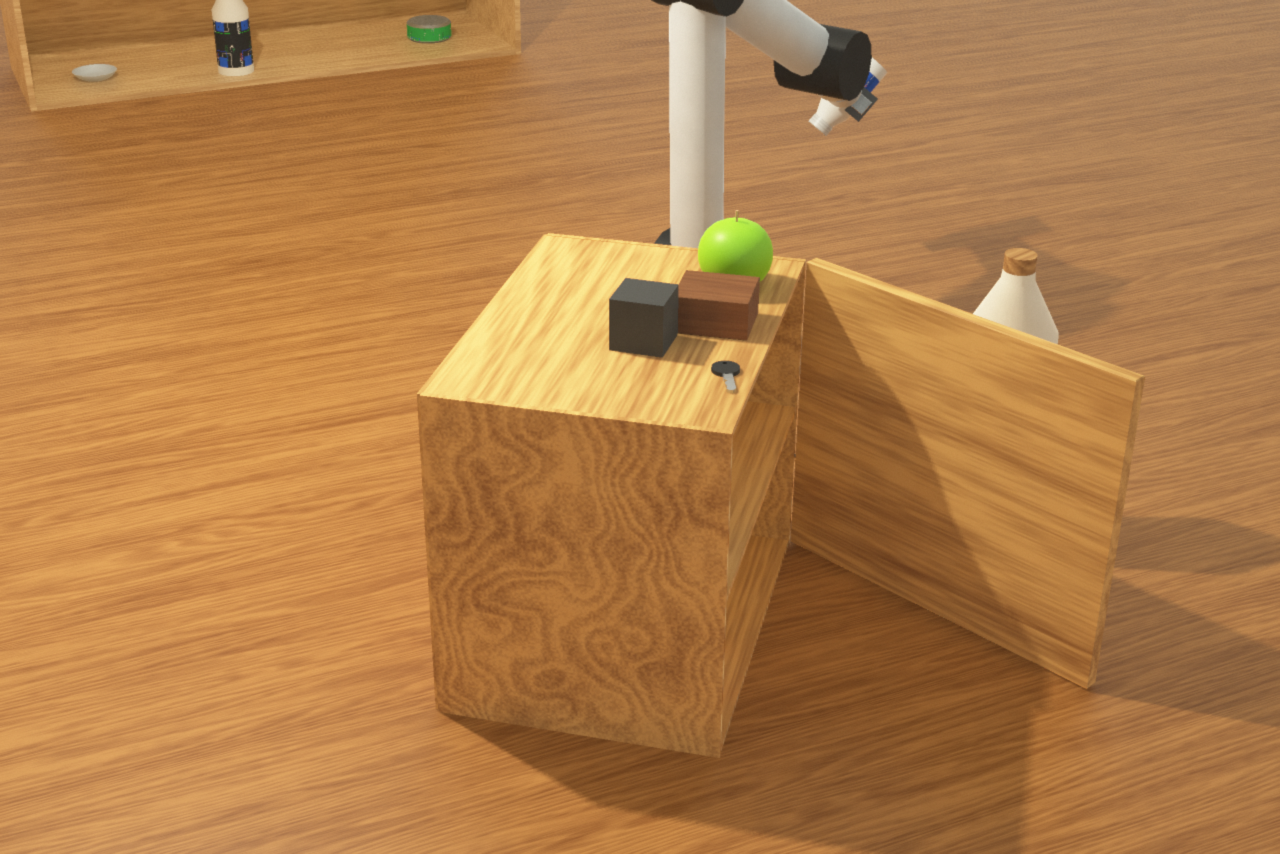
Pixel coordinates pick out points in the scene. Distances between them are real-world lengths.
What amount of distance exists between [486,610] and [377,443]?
20.98 inches

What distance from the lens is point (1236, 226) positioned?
2.52 m

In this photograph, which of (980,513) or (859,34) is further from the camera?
(859,34)

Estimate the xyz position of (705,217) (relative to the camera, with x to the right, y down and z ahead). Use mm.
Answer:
(74, -237, 1953)

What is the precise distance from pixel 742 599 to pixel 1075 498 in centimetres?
34.2

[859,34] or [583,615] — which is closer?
[583,615]

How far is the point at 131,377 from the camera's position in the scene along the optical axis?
2.06m

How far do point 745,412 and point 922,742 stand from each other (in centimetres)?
36.8

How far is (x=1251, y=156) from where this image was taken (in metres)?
2.79

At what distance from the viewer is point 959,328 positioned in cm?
149.5

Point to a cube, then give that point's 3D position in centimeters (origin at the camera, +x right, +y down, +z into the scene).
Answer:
[643, 317], at (0.3, -8.9, 140.3)

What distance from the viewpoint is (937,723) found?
148.8cm

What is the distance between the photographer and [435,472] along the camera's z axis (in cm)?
138.1

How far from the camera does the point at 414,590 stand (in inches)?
65.49

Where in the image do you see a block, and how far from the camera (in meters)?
(717, 304), 1.435 meters

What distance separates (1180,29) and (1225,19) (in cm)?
13.9

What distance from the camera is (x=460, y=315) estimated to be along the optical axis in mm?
2225

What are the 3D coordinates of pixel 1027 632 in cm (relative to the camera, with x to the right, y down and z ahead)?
(35.0, 18.6, 155.6)

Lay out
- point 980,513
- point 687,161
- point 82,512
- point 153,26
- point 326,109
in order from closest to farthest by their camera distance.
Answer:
point 980,513 → point 82,512 → point 687,161 → point 326,109 → point 153,26
